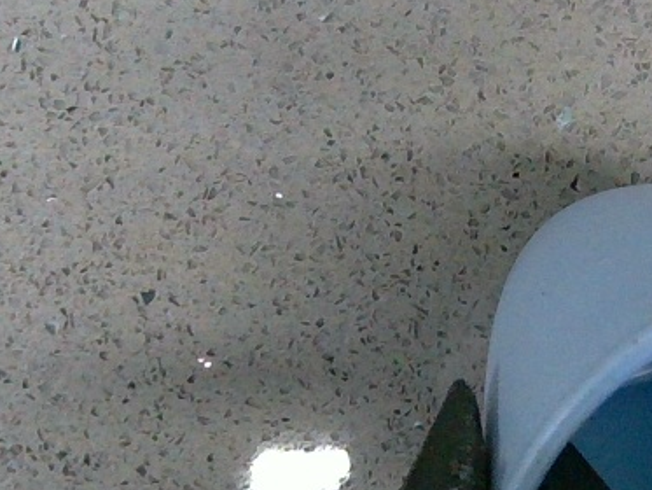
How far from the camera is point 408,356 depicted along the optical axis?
0.574 feet

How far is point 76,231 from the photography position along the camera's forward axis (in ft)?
0.61

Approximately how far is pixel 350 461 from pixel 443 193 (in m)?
0.07

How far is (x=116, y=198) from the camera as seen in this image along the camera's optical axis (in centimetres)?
18.7

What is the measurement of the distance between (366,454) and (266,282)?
0.05 meters

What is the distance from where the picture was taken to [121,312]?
184 mm

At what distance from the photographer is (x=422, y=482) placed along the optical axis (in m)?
0.08

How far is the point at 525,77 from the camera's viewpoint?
179mm

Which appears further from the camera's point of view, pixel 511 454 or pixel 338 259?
pixel 338 259

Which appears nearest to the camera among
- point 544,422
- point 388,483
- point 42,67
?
point 544,422

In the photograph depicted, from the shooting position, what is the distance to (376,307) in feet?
0.58

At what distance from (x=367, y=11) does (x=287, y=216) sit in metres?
0.06

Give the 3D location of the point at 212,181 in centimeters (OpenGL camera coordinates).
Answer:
(-2.8, 1.6, -18.5)

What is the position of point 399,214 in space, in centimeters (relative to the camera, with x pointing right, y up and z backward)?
(1.9, 0.8, -17.9)

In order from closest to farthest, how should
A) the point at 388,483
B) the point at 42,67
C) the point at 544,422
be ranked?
1. the point at 544,422
2. the point at 388,483
3. the point at 42,67

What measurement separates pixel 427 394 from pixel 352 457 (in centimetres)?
2.5

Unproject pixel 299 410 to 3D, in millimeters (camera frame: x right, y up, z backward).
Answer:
(-6, -42, -177)

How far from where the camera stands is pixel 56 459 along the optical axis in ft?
0.60

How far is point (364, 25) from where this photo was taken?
18.5 cm

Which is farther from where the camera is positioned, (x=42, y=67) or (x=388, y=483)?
(x=42, y=67)

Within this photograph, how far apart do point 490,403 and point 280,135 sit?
0.11 metres

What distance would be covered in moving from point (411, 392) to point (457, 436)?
0.309ft
